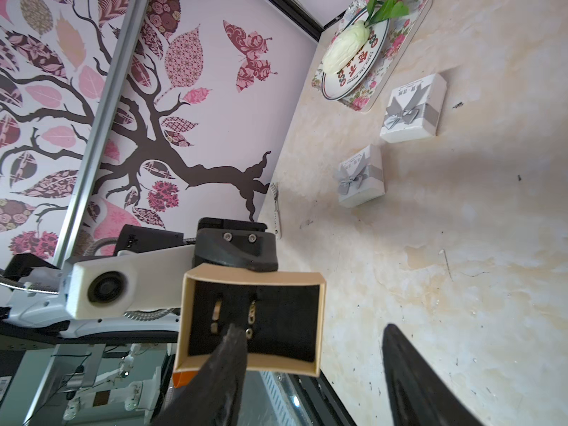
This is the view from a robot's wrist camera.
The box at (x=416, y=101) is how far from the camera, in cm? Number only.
32.6
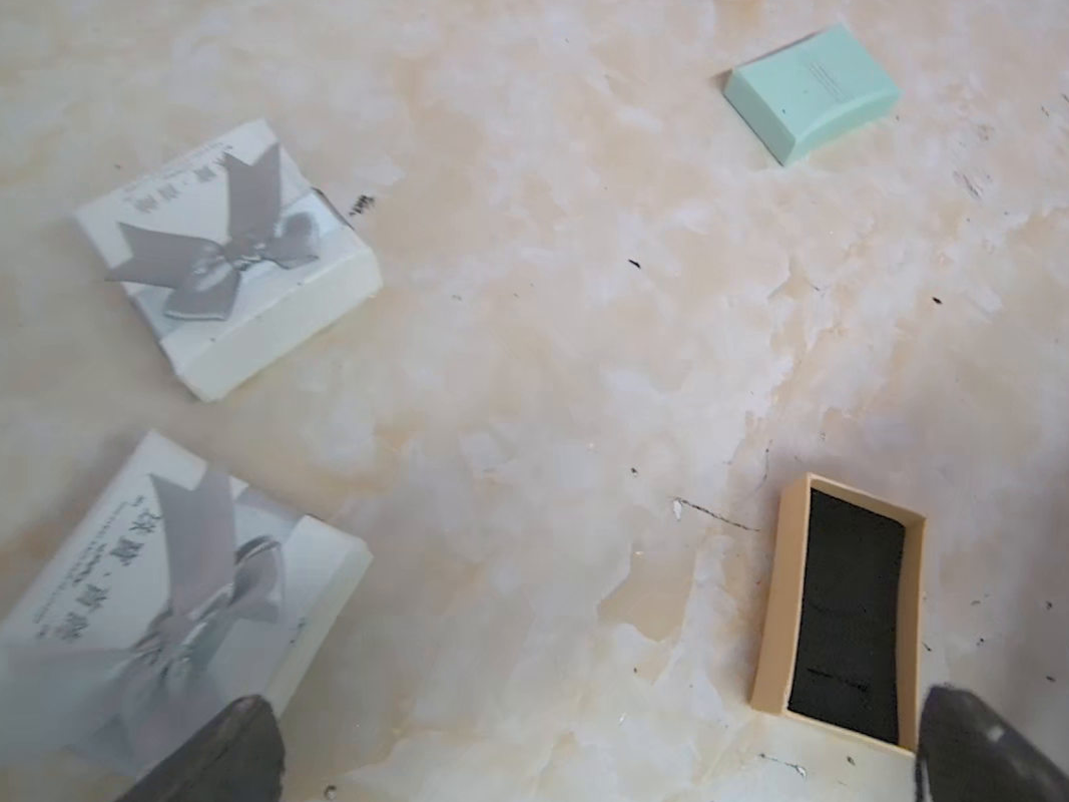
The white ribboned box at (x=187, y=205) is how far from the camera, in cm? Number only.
23.9
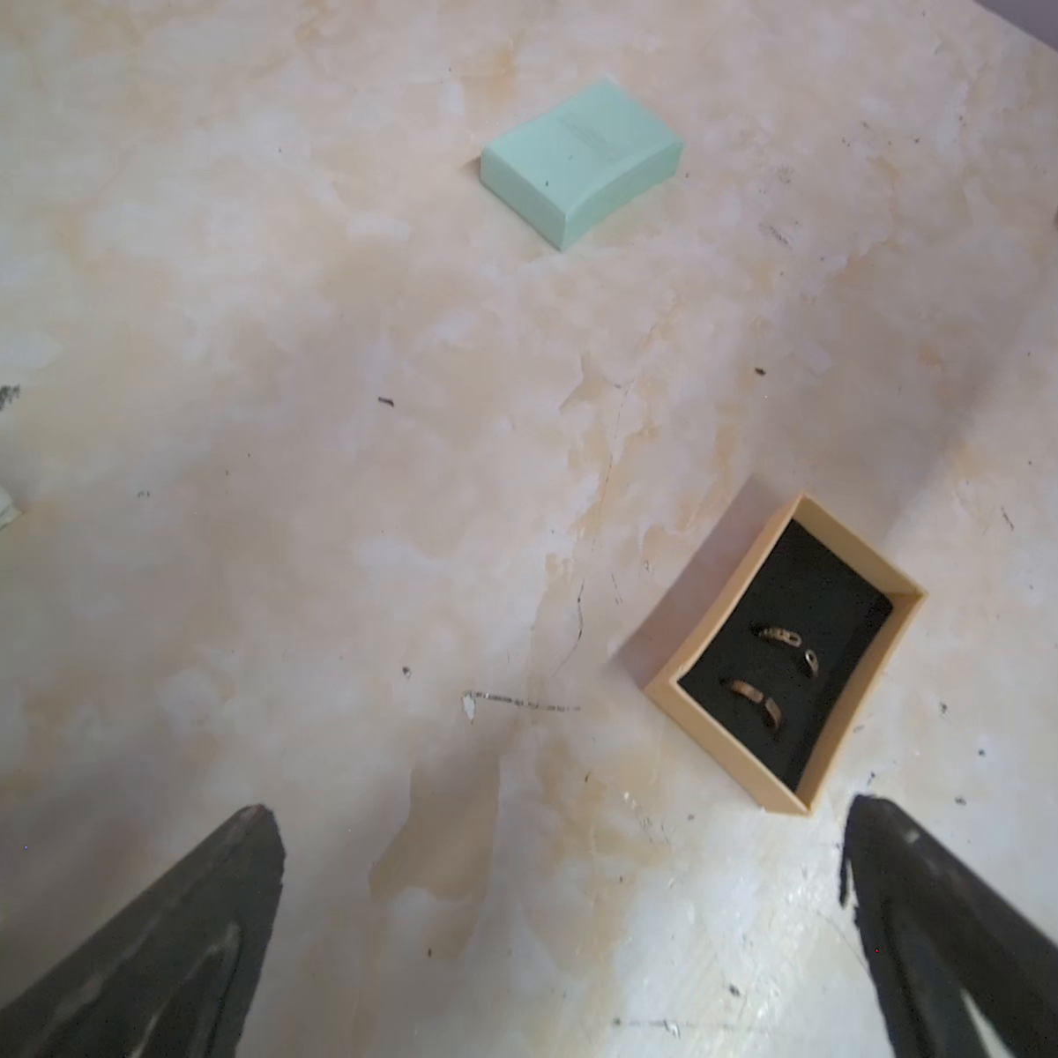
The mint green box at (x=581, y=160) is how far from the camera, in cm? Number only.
25.4
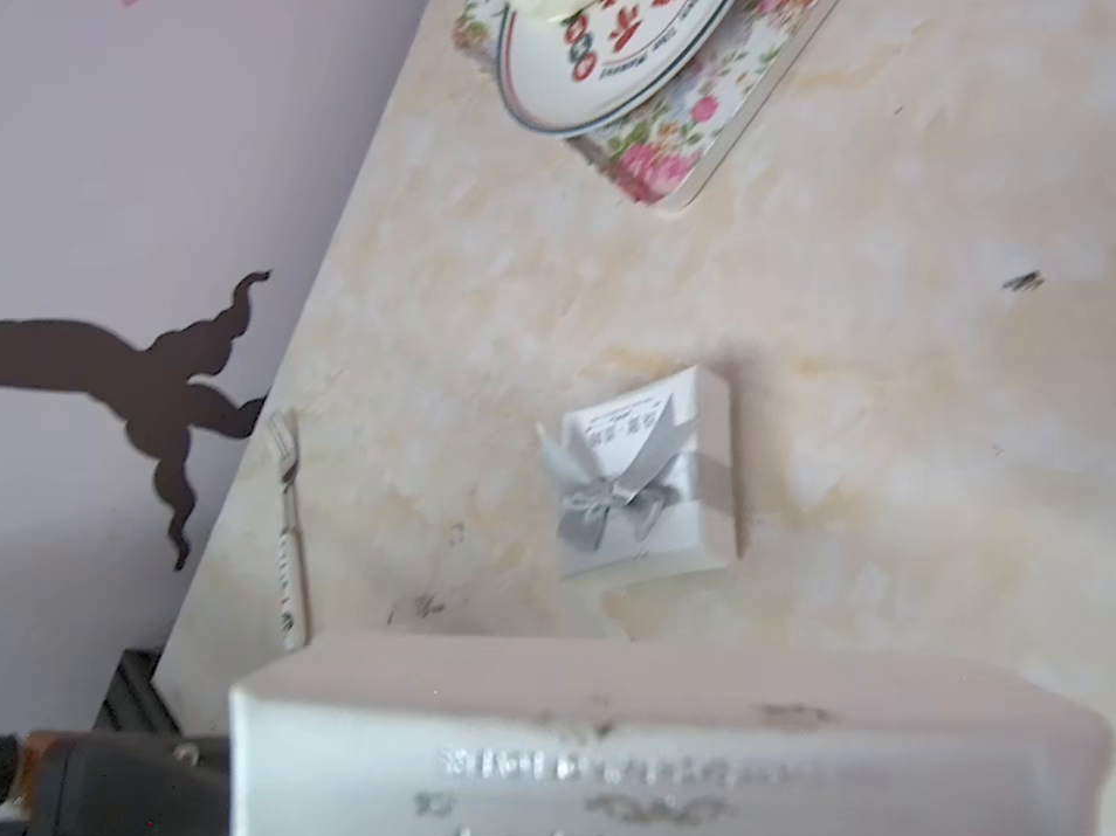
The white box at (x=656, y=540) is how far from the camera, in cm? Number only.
30.7
